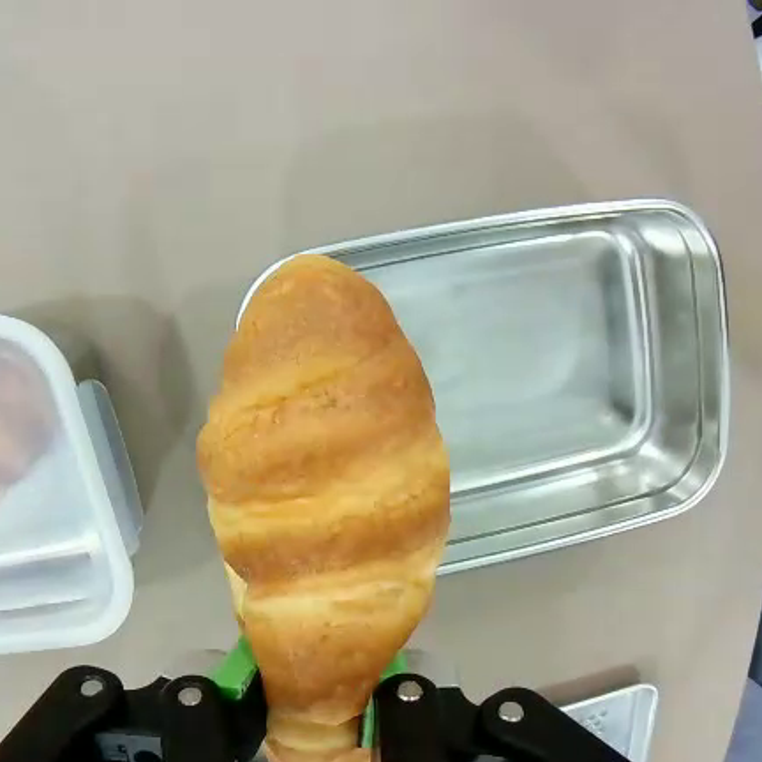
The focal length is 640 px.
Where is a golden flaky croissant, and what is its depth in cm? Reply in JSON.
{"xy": [320, 448], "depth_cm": 10.6}
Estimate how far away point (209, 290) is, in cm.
25.6
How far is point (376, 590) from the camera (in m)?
0.11
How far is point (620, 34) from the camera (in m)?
0.22
